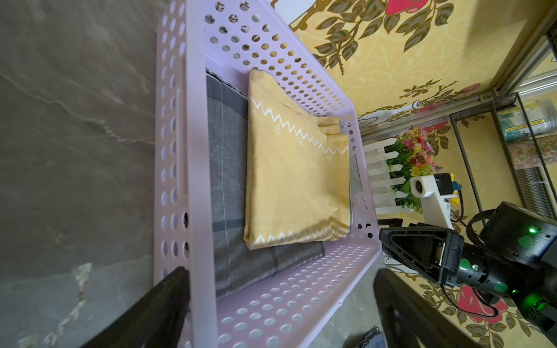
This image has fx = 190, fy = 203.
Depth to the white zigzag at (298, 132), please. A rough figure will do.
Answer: Roughly 12in
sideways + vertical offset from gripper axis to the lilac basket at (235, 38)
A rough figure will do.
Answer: 2in to the left and 4in up
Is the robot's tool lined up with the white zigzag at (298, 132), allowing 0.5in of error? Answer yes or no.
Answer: No
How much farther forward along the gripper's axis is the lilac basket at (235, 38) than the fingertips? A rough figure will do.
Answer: Roughly 7in
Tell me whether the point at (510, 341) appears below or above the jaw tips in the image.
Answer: Below
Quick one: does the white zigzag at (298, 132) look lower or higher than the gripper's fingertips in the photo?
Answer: Higher
